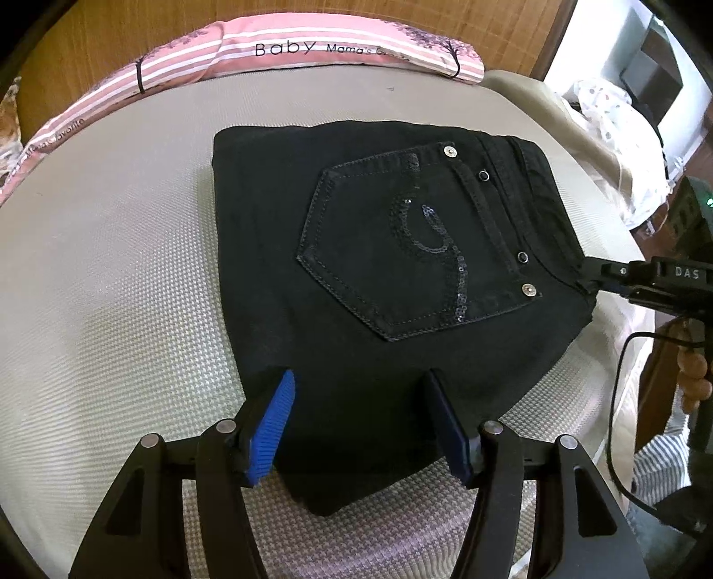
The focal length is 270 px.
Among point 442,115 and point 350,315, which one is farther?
point 442,115

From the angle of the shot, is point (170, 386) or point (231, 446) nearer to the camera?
point (231, 446)

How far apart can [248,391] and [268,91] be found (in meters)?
0.366

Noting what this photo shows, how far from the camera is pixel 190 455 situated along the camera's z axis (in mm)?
63

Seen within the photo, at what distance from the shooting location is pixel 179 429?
116 millimetres

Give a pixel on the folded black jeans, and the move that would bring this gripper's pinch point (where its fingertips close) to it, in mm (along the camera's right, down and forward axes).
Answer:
[379, 290], offset (12, -42, 13)

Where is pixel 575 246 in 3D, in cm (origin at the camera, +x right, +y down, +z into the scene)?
(18.3, -4.8, 17.3)

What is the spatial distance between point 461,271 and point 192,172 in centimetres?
23.1

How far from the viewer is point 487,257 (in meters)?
0.159

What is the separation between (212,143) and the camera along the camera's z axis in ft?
0.691

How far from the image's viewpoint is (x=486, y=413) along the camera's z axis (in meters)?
0.127

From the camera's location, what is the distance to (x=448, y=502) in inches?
4.47

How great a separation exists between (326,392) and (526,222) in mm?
182

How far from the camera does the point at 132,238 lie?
0.156 meters

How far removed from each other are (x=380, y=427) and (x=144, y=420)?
13.4 cm

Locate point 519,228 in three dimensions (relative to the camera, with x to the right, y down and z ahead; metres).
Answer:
(0.118, -0.055, 0.170)

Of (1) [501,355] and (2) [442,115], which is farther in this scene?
(2) [442,115]

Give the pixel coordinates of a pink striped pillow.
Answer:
[276,49]

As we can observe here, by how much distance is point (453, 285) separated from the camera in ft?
0.489
